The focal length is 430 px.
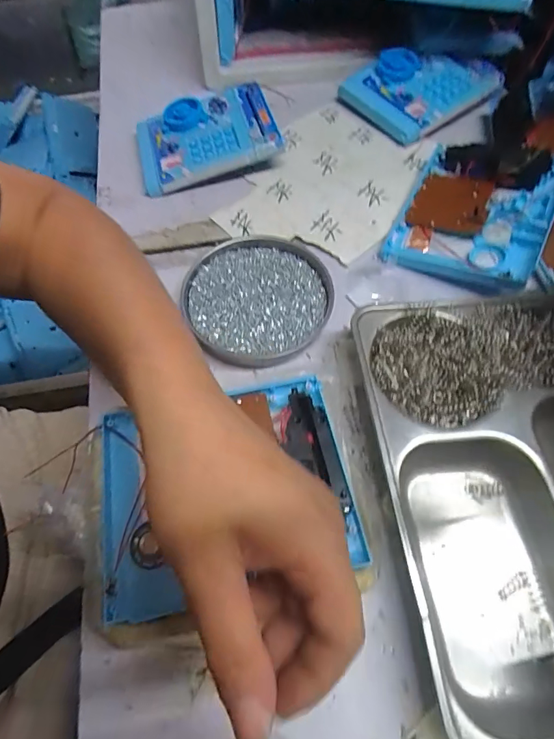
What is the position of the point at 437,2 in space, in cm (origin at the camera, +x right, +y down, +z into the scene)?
(17.9, -41.3, 46.0)

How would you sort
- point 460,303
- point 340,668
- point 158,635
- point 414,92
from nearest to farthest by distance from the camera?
point 340,668 < point 158,635 < point 460,303 < point 414,92

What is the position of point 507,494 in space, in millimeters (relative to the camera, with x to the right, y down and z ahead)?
(163, 86, 322)

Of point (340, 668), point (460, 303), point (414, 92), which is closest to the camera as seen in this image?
point (340, 668)

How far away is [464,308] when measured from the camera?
0.361 metres

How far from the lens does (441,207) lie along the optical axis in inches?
17.00

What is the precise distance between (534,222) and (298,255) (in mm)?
219

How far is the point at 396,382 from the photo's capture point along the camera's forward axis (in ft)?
1.088

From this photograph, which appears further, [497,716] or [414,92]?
[414,92]

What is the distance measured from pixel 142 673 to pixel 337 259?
0.370 meters

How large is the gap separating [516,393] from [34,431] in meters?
0.451

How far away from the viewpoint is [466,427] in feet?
1.048

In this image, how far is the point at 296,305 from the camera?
0.398 m

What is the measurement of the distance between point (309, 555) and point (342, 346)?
24.4 cm

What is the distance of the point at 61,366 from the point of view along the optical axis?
0.698m

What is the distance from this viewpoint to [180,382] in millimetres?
193

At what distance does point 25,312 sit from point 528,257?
0.689 metres

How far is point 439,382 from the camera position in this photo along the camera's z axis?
329 mm

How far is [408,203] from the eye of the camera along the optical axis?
1.477 ft

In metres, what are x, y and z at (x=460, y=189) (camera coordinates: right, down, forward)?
(0.186, -0.186, 0.435)

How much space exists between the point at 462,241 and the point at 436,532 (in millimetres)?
270

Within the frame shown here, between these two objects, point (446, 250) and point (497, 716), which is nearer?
point (497, 716)

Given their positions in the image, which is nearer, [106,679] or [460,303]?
[106,679]
